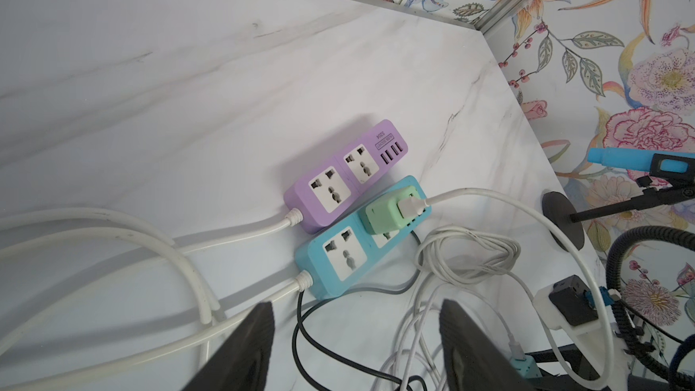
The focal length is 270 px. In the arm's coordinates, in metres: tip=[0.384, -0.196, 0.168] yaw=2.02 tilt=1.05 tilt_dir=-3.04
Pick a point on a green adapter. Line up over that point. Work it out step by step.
Green adapter: at (387, 210)
Going straight down, the gripper lands at: (259, 318)
Offset right in the image ≈ 0.077 m
Offset up in the image ≈ 0.075 m
Image right, in the arm's axes = (cos(yaw), sin(yaw)) = (cos(2.02), sin(2.02)) = (-0.434, 0.901)
Image up, in the arm's axes = (-sin(yaw), cos(yaw)) = (-0.901, -0.434)
Move = offset right × image right + offset up × image up = 0.077 × (-0.434, 0.901) + 0.075 × (-0.901, -0.434) = (-0.101, 0.037) m
Target = tip + move = (0.384, -0.196) + (-0.101, 0.037) = (0.283, -0.159) m
Length of the move = √((-0.101)² + 0.037²) = 0.108 m
Lined up before moving (within 0.02 m)? 0.108 ≥ 0.02, so no
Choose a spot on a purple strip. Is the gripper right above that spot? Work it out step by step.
Purple strip: at (339, 185)
Going straight down, the gripper lands at: (259, 318)
Offset right in the image ≈ 0.051 m
Offset up in the image ≈ 0.106 m
Image right, in the arm's axes = (cos(yaw), sin(yaw)) = (cos(2.02), sin(2.02)) = (-0.434, 0.901)
Image up, in the arm's axes = (-sin(yaw), cos(yaw)) = (-0.901, -0.434)
Move = offset right × image right + offset up × image up = 0.051 × (-0.434, 0.901) + 0.106 × (-0.901, -0.434) = (-0.118, 0.000) m
Target = tip + move = (0.384, -0.196) + (-0.118, 0.000) = (0.266, -0.196) m
Length of the move = √((-0.118)² + 0.000²) = 0.118 m
Lined up (within 0.02 m)? 0.118 ≥ 0.02, so no
